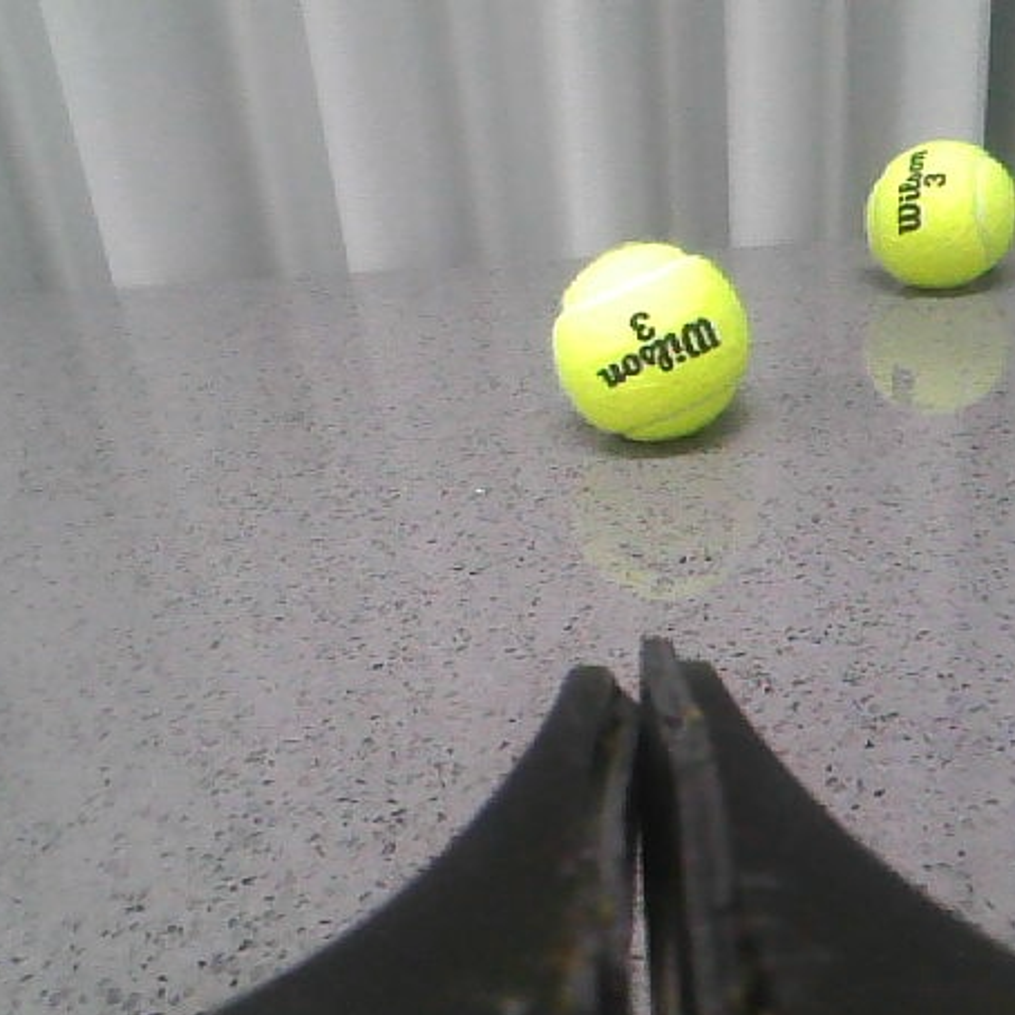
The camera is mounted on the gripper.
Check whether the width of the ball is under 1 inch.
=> nope
